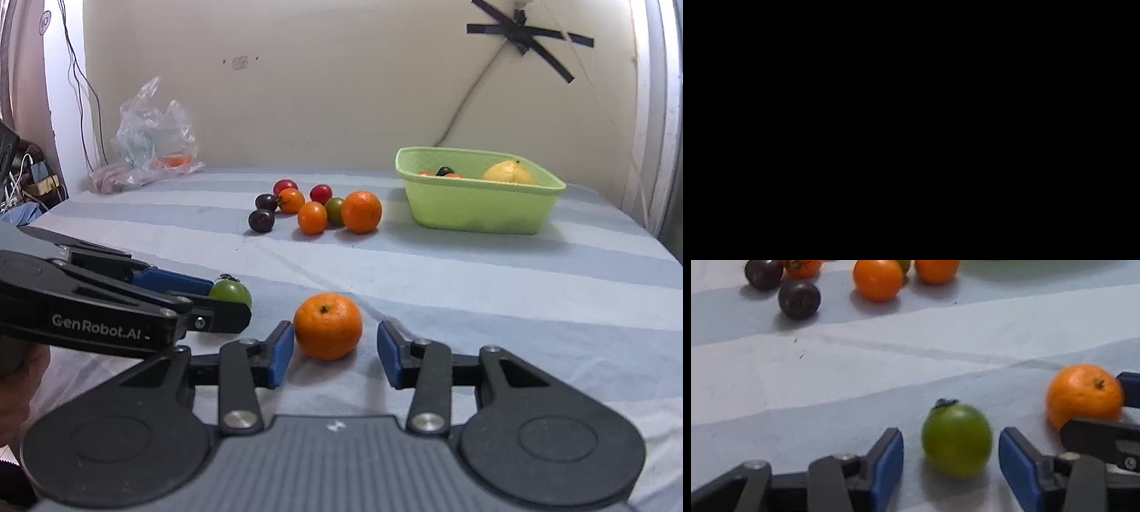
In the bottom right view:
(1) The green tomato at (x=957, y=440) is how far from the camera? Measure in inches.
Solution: 5.6
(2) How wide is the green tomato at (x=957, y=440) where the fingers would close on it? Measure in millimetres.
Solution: 28
